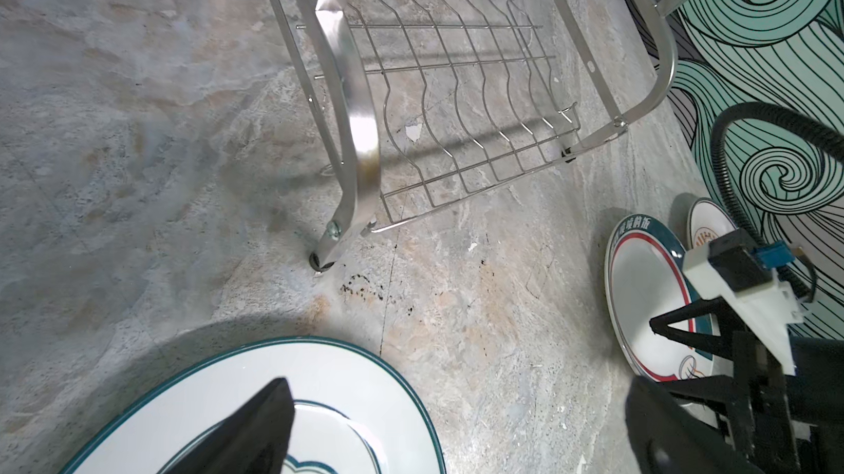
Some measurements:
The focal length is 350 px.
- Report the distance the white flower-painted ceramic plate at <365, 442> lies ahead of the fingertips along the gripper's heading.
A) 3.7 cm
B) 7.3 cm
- B
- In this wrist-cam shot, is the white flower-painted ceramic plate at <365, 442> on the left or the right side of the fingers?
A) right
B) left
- B
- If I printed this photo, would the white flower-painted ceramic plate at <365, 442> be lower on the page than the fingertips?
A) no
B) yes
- B
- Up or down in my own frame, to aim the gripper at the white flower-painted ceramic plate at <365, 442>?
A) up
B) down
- B
